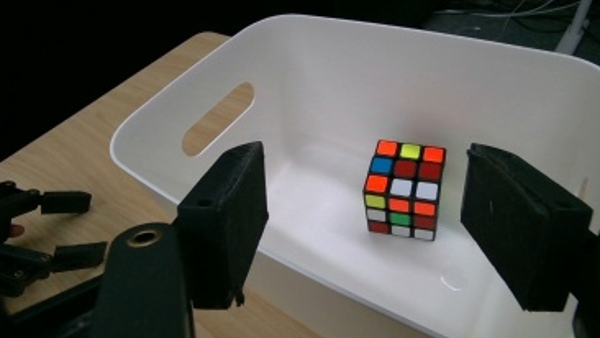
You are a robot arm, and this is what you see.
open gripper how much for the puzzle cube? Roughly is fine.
2 in
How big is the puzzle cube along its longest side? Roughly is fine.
3 in
